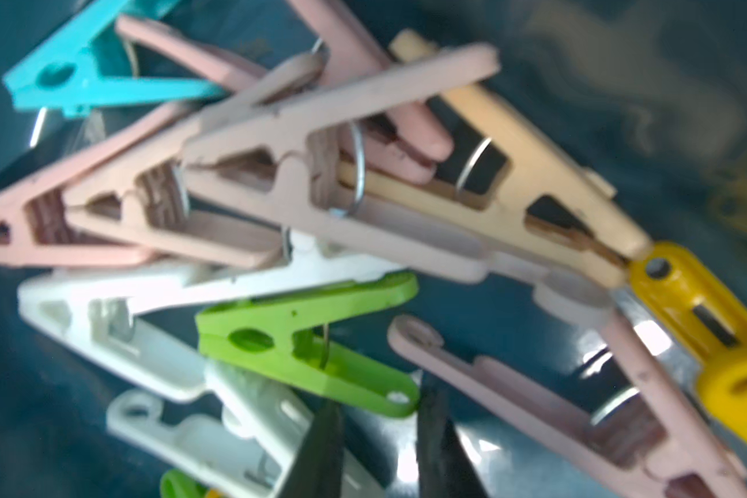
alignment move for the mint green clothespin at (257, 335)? 2.7 cm to the left, then 1.9 cm up
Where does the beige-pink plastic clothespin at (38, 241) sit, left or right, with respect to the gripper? left
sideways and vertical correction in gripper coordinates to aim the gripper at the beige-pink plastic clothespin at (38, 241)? 7.7 cm to the left, then 3.9 cm up
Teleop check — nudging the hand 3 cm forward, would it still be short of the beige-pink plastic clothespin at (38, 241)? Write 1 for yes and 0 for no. 0
